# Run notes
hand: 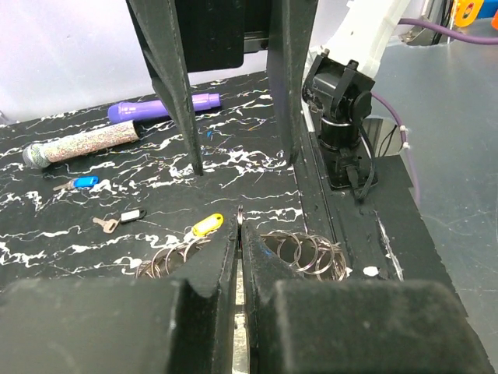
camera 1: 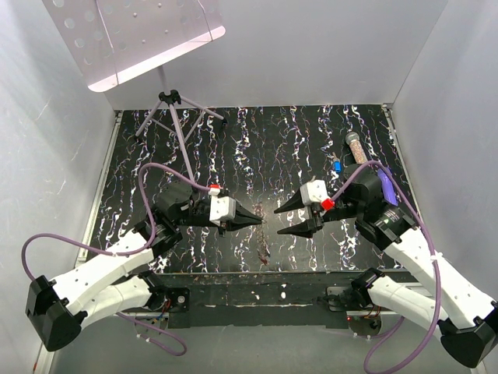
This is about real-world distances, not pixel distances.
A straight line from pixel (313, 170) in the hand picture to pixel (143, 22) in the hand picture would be 0.397m long.
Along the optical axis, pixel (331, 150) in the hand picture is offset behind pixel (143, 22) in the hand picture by 0.362m.
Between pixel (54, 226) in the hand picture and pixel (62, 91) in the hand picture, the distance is 0.384m.
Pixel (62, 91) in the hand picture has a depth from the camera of 0.730m.
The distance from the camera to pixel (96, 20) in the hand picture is 0.601m.
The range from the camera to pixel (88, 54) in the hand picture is 0.656m.
